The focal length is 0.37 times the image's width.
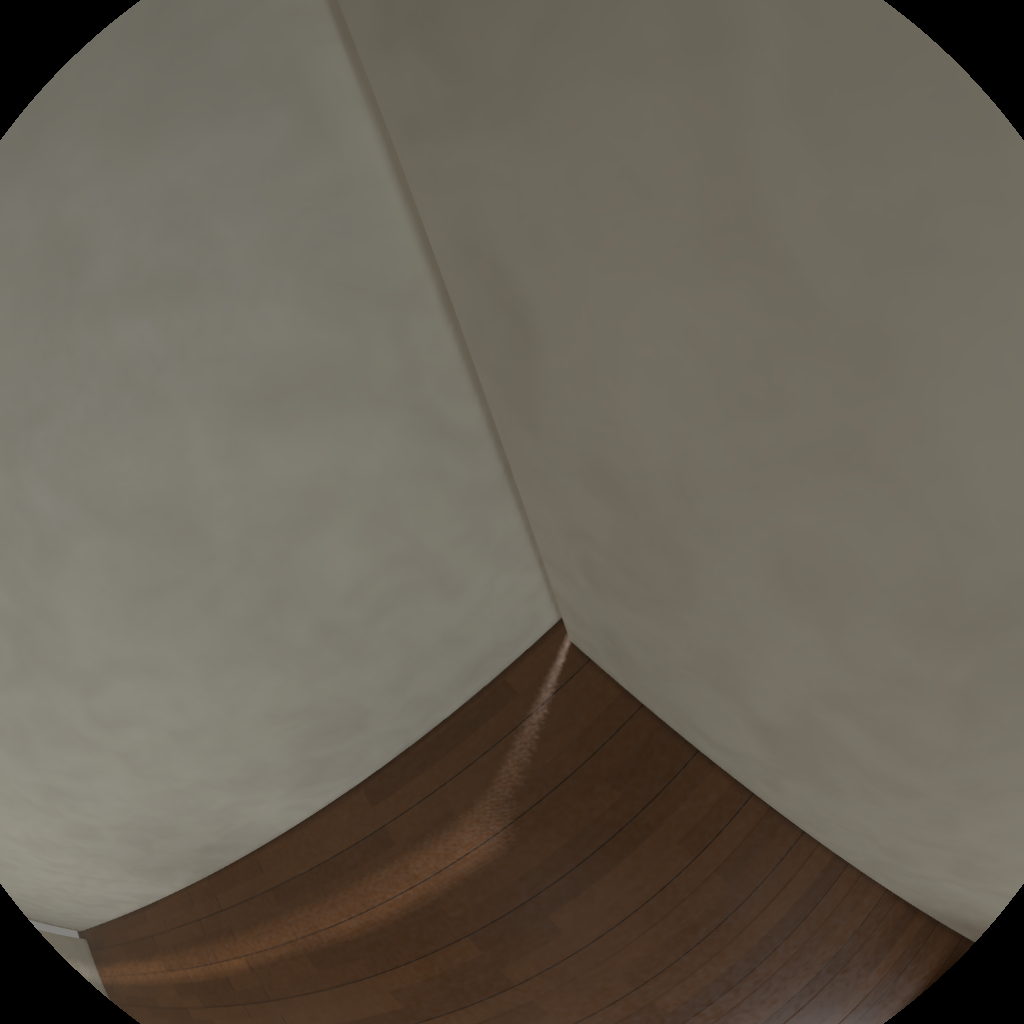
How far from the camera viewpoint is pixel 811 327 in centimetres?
27.1

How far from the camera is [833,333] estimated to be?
0.25m

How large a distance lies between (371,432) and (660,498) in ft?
2.49

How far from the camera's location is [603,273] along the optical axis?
44.2 cm

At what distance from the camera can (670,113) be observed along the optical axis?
205 mm

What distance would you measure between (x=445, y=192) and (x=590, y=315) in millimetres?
381

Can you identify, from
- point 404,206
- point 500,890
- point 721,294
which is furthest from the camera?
point 500,890

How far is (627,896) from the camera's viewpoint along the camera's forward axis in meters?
1.13

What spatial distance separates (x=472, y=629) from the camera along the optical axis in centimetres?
175.7

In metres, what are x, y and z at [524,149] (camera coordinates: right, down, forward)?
(0.017, -0.500, 0.357)

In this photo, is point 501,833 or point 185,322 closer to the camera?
point 185,322

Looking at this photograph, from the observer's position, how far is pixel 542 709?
1.97 m

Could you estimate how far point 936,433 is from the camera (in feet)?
0.66

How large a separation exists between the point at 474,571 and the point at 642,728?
1.27m

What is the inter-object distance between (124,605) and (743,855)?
271.7 centimetres

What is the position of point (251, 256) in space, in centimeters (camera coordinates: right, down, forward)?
(-56.7, -55.6, 56.0)

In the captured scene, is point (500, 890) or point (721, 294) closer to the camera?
point (721, 294)

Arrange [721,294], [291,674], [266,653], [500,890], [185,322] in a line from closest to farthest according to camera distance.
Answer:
[721,294], [185,322], [266,653], [291,674], [500,890]

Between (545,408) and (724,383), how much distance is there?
17.30 inches

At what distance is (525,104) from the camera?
0.29 m

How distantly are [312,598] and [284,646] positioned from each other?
0.755 feet

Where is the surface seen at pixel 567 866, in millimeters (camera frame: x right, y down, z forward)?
(282, 1798, 1327)
